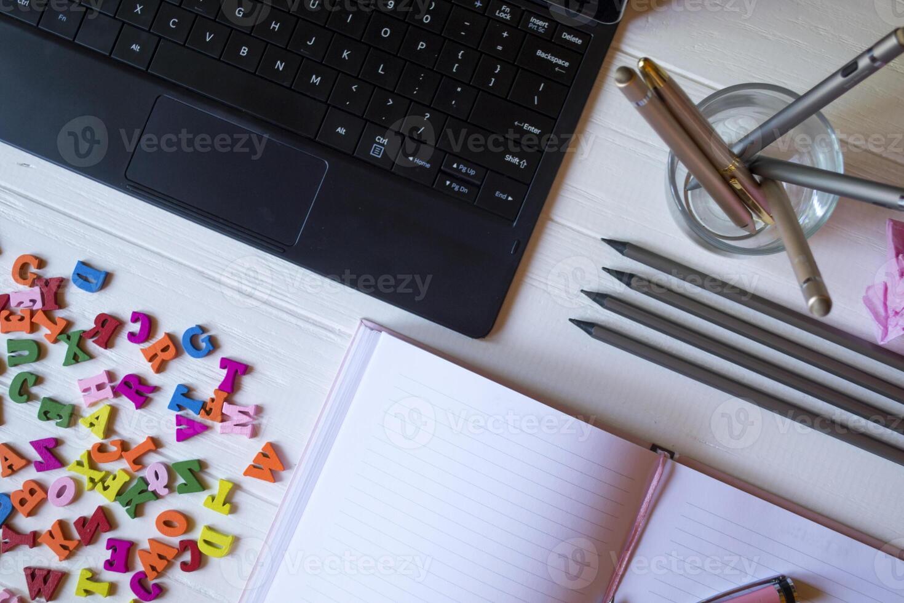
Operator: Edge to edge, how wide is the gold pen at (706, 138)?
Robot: Roughly 9 millimetres.
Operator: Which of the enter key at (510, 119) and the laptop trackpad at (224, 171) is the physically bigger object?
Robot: The laptop trackpad.
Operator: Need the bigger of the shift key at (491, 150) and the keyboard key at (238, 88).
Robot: The keyboard key.
